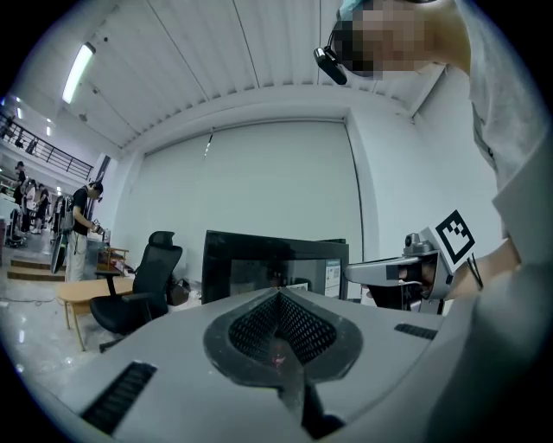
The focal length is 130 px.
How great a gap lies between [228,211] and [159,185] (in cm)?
131.0

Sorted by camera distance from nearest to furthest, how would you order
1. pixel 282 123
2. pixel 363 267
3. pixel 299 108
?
pixel 363 267 < pixel 299 108 < pixel 282 123

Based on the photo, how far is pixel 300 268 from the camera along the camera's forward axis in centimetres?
26.3

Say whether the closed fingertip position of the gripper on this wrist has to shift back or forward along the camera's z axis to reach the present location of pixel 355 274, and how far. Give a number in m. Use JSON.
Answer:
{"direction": "forward", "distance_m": 0.051}

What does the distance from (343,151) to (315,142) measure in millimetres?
313

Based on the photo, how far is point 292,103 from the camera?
116.4 cm

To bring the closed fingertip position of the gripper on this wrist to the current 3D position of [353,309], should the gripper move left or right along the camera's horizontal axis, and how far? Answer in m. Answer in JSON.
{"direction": "right", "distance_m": 0.037}

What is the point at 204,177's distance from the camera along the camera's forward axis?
4.463 ft

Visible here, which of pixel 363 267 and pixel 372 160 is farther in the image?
pixel 372 160

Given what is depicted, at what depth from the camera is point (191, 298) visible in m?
1.001

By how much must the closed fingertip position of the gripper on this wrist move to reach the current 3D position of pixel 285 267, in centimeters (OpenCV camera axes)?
(1.1, 3.4, 13.5)

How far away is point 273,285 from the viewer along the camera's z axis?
0.749 ft

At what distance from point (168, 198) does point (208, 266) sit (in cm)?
180.6

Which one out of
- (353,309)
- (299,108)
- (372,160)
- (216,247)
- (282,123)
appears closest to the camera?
(353,309)

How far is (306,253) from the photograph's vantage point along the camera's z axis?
0.905 ft

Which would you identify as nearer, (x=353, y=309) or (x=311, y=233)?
(x=353, y=309)

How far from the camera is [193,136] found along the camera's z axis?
1556mm

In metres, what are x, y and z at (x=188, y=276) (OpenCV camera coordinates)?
(-0.908, 0.560, 1.162)

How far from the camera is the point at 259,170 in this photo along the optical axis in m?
1.274

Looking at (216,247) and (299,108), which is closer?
(216,247)

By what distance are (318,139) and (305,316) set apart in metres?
1.600

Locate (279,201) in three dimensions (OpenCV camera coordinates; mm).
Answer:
(32, -198, 1183)

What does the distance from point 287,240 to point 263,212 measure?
946mm

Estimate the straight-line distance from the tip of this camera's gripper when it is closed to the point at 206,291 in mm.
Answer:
134

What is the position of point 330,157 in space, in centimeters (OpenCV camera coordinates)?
(55.9, -67.5, 120.3)

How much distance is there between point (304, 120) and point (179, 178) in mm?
1732

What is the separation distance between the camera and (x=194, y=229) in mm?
1251
